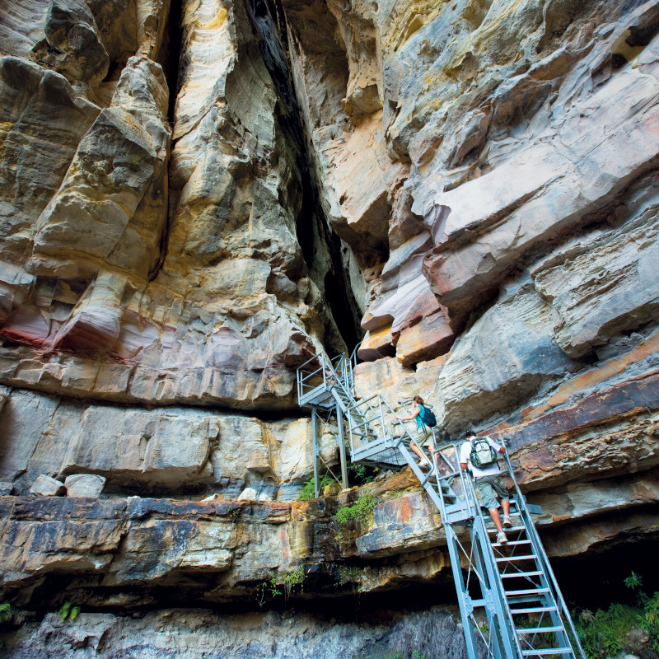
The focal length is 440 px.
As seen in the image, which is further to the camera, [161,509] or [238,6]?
[238,6]

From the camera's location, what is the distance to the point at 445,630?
722 centimetres

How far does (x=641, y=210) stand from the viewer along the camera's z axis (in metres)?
6.20

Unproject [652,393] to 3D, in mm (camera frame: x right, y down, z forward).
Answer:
(3658, 722, 5000)

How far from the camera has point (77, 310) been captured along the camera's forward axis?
10805mm

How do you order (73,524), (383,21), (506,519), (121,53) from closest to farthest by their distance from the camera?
(506,519) → (73,524) → (383,21) → (121,53)

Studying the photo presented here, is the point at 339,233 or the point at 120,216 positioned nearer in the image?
the point at 120,216

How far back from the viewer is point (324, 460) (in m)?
10.7

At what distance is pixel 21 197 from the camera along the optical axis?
1086 cm

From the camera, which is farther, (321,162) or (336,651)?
(321,162)

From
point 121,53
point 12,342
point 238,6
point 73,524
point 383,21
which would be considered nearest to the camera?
point 73,524

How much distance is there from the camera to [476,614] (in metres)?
7.19

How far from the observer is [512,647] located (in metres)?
4.38

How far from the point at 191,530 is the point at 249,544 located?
108 cm

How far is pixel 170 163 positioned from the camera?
46.0 ft

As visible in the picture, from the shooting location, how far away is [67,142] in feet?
37.5

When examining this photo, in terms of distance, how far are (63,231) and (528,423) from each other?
1077cm

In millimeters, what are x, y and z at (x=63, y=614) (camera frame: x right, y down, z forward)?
(-4478, 4782, 7426)

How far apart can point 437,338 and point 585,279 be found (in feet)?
12.2

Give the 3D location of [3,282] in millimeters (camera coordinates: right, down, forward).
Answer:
(-7429, -1080, 10078)

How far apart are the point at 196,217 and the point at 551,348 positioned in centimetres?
1059

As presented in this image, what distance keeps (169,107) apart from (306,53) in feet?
19.4

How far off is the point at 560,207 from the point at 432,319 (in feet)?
12.2
